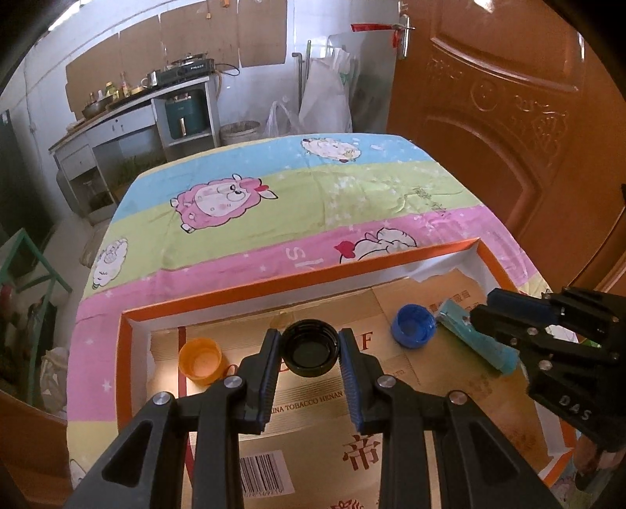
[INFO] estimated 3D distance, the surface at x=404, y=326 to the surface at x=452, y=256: 3.3 inches
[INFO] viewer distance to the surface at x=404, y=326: 6.1 inches
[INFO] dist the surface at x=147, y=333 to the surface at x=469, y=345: 9.5 inches
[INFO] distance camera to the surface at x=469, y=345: 5.7 inches
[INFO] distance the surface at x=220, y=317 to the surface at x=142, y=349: 2.6 inches
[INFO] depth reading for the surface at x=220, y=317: 6.3 inches
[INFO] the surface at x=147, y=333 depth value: 5.8 inches
